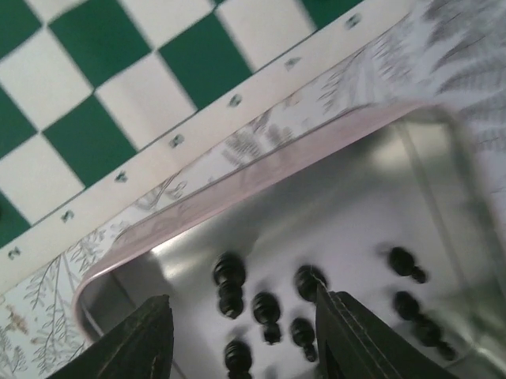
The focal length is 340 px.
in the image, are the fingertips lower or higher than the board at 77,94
lower
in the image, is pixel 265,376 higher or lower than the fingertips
lower
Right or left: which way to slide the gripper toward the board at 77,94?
left
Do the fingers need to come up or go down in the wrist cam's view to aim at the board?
up
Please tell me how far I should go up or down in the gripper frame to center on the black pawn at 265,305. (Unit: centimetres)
down 7.2
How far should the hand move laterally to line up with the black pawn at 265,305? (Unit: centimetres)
right 0.8
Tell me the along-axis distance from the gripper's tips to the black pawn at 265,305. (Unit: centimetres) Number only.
7.8
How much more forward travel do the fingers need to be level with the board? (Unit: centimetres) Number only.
10.3
